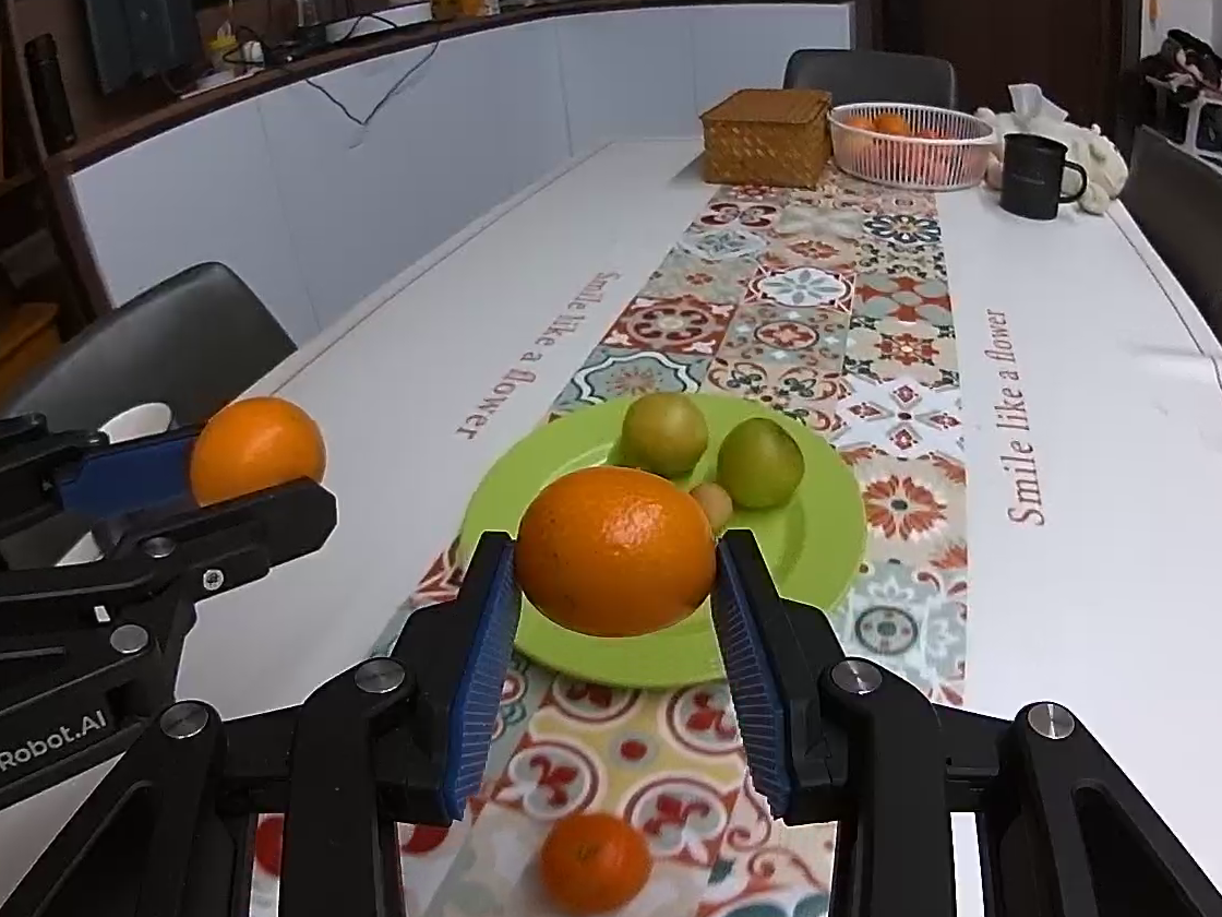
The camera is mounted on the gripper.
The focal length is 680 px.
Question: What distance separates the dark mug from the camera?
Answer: roughly 27.6 in

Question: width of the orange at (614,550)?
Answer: roughly 1.3 in

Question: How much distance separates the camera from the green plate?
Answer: roughly 13.2 in

